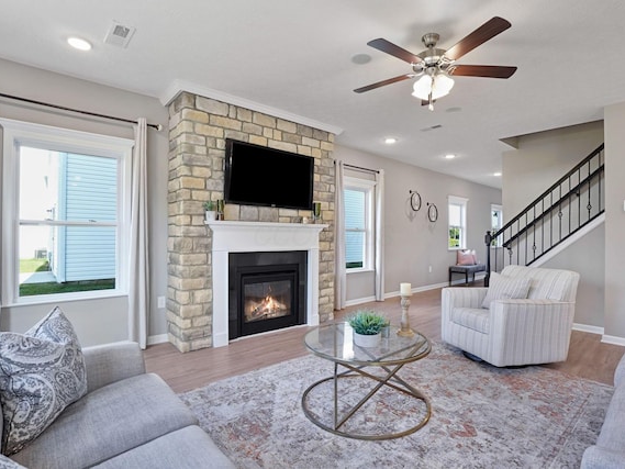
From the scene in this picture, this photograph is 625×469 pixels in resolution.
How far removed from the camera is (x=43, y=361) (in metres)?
1.41

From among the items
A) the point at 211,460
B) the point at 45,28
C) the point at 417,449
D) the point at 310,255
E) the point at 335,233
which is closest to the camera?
the point at 211,460

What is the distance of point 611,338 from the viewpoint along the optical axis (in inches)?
143

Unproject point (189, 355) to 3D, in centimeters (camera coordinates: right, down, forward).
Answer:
(-121, 119, 341)

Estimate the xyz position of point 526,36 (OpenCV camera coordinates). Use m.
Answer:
(1.58, -1.46, 2.46)

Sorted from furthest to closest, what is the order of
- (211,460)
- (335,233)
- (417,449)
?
1. (335,233)
2. (417,449)
3. (211,460)

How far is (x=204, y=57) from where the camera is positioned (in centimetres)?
291

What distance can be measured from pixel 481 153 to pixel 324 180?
302cm

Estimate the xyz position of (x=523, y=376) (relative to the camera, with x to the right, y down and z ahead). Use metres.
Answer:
(1.78, 1.19, 2.82)

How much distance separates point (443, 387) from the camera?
262cm

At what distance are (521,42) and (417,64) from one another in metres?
0.86

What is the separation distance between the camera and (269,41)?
2.64 m

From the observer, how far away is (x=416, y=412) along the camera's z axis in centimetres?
225

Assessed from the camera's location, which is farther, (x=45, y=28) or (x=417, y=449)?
(x=45, y=28)

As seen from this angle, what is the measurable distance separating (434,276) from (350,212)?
2.97 metres

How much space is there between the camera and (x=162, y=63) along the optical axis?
3.02m

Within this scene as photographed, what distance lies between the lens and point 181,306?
11.4ft

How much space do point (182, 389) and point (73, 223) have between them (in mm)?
1999

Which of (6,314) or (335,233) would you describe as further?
(335,233)

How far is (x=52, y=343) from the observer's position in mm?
1504

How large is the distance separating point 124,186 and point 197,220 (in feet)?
2.73

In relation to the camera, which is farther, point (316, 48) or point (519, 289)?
point (519, 289)

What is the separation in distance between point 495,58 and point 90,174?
391cm
